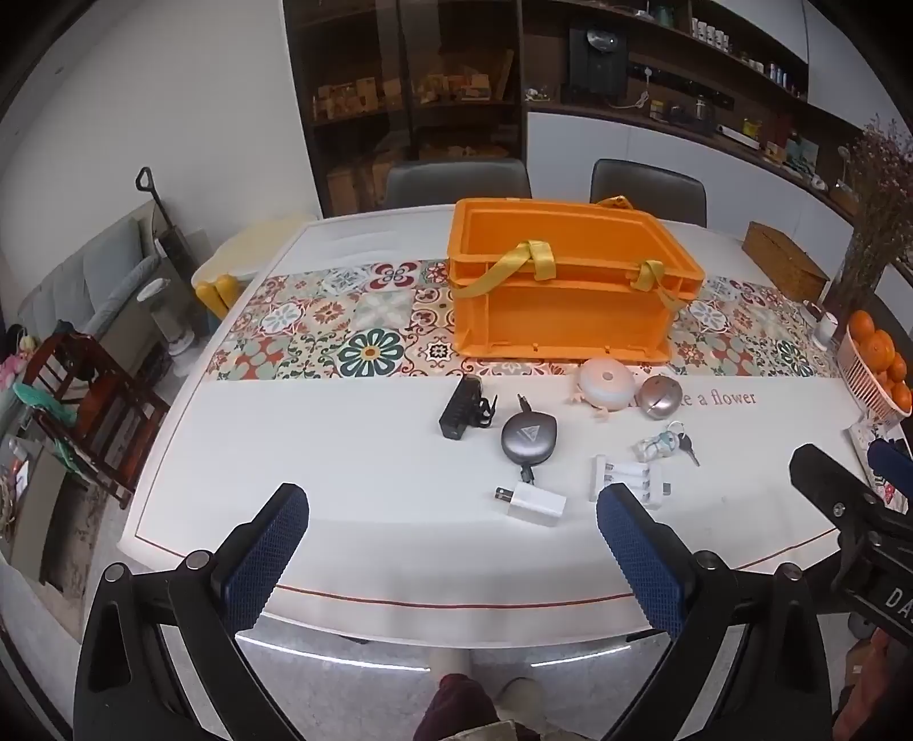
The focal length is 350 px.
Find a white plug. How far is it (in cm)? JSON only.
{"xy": [537, 503], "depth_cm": 27.9}
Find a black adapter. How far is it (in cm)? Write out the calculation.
Location: (461, 408)
Edge pixels: (454, 440), (482, 389)
Size in pixels = √((482 − 454)² + (440 − 389)²) = 58 px
Actual size ≈ 6.3 cm
Depth = focal length × actual size / size in pixels = 350 × 6.3 / 58 = 38.0 cm
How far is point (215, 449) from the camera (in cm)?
36.9
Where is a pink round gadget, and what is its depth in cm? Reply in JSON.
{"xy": [605, 383], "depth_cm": 36.1}
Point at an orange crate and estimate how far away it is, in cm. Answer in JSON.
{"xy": [562, 319], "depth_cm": 39.0}
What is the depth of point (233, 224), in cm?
157.3
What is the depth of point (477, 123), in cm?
141.2
